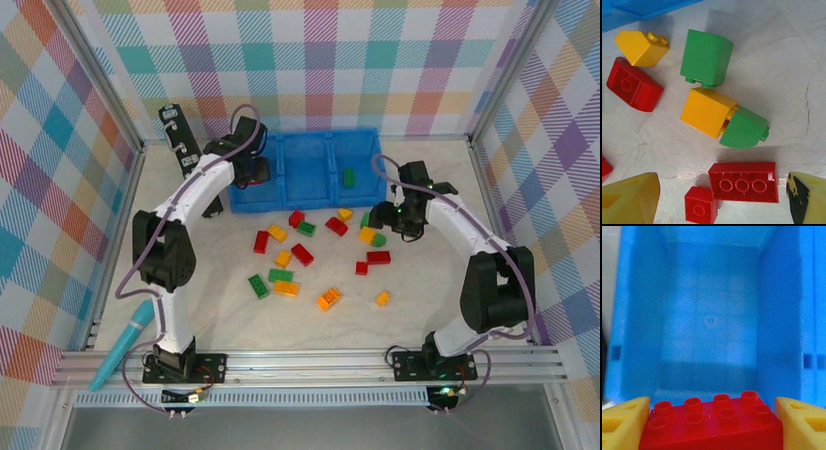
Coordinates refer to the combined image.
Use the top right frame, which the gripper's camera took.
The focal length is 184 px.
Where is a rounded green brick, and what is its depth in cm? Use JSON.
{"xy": [743, 128], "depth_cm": 15.2}
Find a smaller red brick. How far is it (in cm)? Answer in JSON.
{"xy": [699, 205], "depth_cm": 19.2}
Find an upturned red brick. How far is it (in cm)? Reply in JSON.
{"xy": [743, 182], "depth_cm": 17.6}
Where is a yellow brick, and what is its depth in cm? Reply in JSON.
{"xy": [708, 112], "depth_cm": 15.8}
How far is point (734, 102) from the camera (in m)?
0.17
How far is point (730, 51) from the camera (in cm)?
16.6
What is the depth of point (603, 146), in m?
0.25
